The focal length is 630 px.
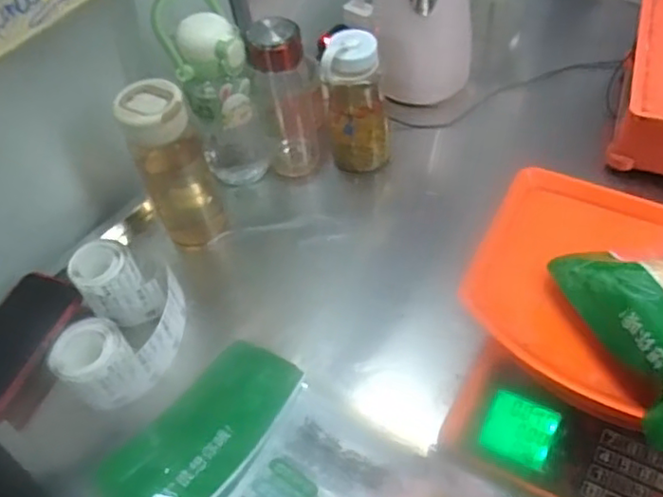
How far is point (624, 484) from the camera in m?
0.509

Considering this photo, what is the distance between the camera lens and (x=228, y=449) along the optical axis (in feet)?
1.991

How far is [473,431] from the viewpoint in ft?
1.833

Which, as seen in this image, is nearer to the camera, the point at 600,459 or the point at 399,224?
the point at 600,459

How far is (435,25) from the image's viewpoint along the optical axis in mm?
793

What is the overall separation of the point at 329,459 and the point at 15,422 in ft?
1.076

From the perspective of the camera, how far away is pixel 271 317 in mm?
1047

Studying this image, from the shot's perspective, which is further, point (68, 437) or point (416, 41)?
point (416, 41)

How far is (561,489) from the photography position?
1.721 feet

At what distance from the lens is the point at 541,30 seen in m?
1.544

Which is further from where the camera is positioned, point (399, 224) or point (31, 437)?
point (399, 224)

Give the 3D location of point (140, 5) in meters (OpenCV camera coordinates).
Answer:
(-0.215, -0.275, 0.718)

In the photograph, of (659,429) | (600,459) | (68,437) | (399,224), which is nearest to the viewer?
(659,429)

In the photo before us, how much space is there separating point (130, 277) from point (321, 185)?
0.956ft

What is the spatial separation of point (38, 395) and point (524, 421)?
0.494m

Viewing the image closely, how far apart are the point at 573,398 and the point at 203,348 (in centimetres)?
46.7

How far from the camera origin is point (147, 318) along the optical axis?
71.1 cm

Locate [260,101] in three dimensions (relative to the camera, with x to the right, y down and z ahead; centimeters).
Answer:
(-8.7, -18.2, 77.9)

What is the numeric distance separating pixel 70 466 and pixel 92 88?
42.7 cm

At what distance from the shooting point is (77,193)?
781mm

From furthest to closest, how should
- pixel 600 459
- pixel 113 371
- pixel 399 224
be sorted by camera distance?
pixel 399 224
pixel 113 371
pixel 600 459

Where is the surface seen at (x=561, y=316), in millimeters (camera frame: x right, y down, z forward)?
(197, 58, 526)

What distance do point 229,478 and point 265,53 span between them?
44.3cm
